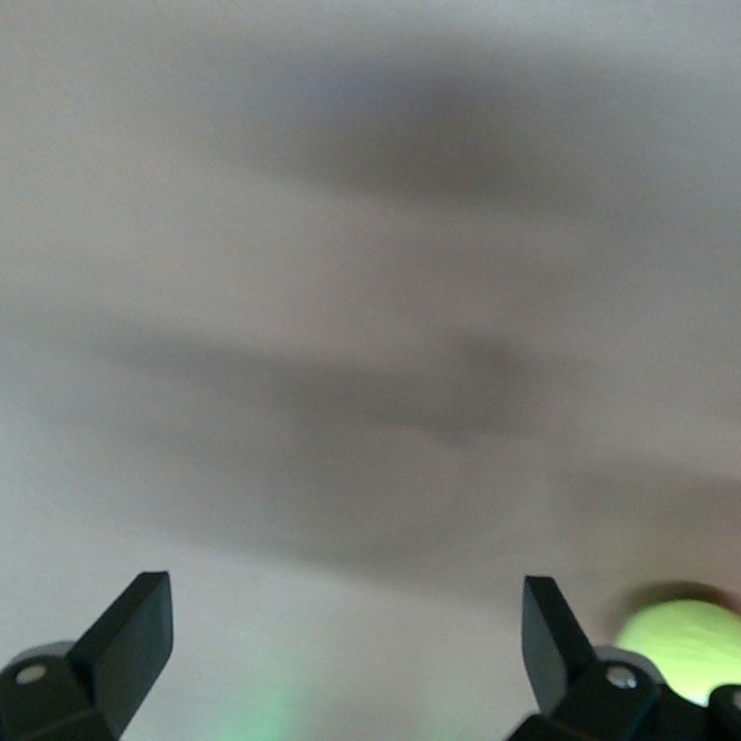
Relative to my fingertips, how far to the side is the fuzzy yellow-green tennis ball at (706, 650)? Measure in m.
Right: 0.139 m.

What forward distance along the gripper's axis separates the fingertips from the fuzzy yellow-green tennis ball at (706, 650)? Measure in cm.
6.8 cm.

